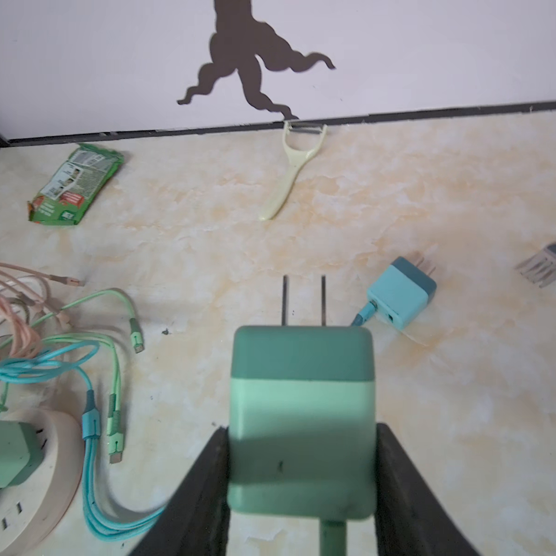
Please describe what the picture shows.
The picture shows a green two-prong charger in front of dark gripper fingers, above a pale marbled surface with a blue charger, a pale Y-shaped utensil, a green packet and several coloured cables.

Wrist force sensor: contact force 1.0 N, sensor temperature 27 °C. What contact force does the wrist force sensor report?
The wrist force sensor reports a contact force of 1.0 N.

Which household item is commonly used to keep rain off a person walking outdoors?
An umbrella

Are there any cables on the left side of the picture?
Yes, there are.

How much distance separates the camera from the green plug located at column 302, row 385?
8.4cm.

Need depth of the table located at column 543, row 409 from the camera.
22.1cm.

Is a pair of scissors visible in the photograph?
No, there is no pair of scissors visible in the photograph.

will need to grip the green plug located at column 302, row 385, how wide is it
3.9cm.

